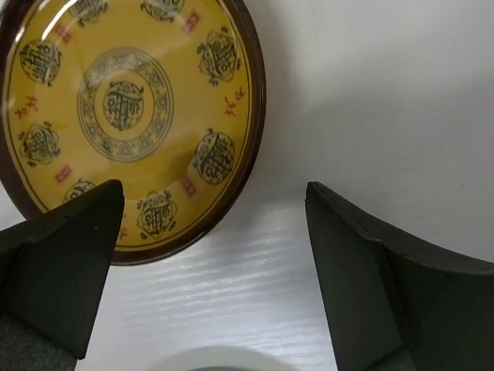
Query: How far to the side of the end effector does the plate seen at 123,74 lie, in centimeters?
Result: left: 4.4 centimeters
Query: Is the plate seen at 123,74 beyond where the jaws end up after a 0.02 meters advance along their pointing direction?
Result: yes
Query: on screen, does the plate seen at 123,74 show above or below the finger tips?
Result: above
